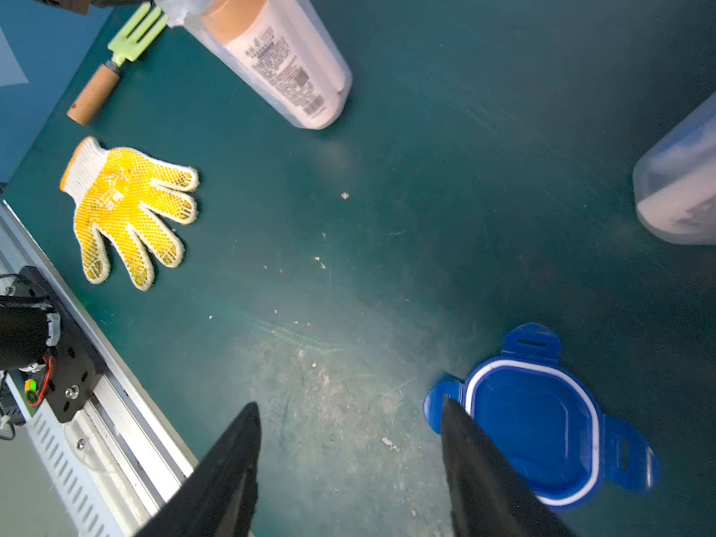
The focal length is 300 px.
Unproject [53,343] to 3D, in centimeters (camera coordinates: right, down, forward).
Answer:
(-34.8, 8.0, 33.3)

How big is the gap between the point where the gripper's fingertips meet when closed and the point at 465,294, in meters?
0.165

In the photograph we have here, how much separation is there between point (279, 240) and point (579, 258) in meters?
0.242

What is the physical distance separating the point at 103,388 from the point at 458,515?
0.385 m

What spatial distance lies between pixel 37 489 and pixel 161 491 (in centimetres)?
17.2

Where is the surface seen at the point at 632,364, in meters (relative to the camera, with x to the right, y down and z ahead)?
(0.175, 0.057, 0.204)

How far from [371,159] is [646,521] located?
11.45 inches

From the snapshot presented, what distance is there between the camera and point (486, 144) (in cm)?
24.8

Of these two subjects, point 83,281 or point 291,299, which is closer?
point 291,299

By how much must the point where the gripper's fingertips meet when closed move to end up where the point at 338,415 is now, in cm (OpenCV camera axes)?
(-1.3, 6.4, 15.1)

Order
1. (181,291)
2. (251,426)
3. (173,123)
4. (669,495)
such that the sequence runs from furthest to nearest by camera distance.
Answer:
(173,123) > (181,291) > (669,495) > (251,426)

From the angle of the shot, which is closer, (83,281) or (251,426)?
(251,426)

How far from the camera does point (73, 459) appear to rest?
12.42 inches

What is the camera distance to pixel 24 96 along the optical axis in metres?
0.428

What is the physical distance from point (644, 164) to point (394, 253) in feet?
0.591

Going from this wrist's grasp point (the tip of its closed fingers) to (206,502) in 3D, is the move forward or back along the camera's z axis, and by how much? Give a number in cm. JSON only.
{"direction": "back", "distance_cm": 3.3}

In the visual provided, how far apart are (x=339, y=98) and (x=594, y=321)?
25.9cm

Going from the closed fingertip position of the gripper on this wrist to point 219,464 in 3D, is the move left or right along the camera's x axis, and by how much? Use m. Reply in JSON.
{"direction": "left", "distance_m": 0.029}

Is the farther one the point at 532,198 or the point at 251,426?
the point at 532,198

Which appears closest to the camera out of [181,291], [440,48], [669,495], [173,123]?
[669,495]

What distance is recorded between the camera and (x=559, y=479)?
203 millimetres

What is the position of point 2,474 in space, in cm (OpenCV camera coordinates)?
(-41.0, 22.1, 34.3)

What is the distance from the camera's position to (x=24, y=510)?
0.326 m

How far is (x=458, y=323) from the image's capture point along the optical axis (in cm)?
23.5

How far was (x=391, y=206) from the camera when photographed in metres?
0.262

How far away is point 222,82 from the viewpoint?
1.118 feet

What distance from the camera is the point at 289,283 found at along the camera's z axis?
0.911 feet
